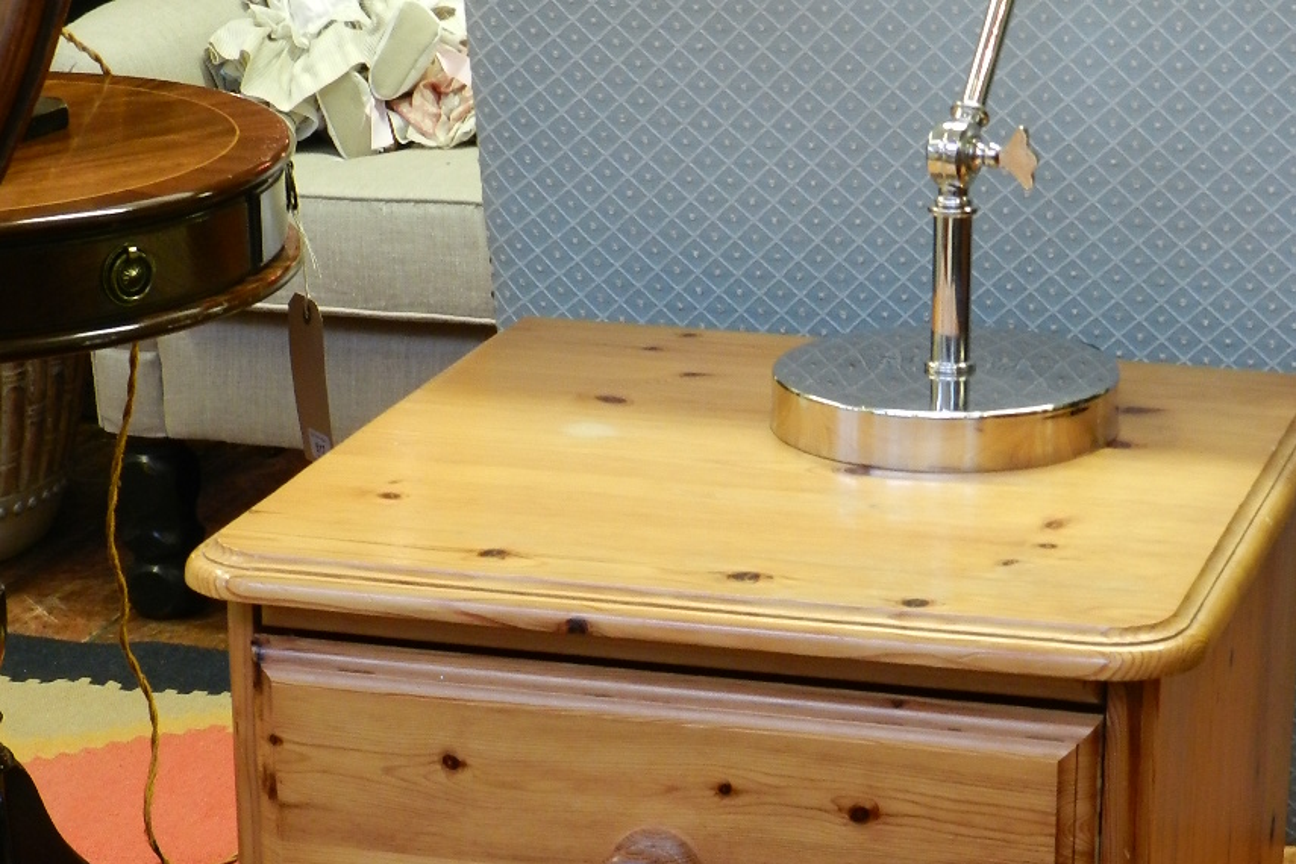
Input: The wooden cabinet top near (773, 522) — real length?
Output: 0.48m
